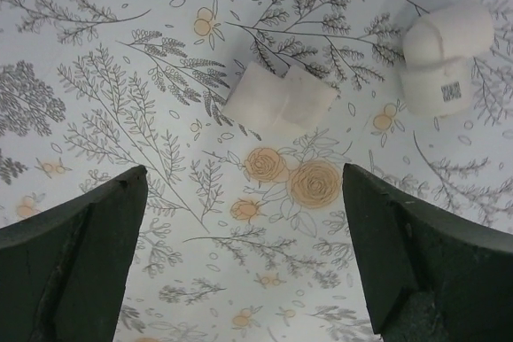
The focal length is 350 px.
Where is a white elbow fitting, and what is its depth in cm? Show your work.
Location: (445, 37)
Edge pixels: (442, 115), (451, 6)
Size in the image = √((451 − 442)² + (115 − 6)²) = 109 px
True size ≈ 6.3 cm
Depth = focal length × true size / size in the image = 350 × 6.3 / 109 = 20.2 cm
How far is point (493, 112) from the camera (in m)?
0.240
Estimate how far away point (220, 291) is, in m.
0.283
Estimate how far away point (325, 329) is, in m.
0.296
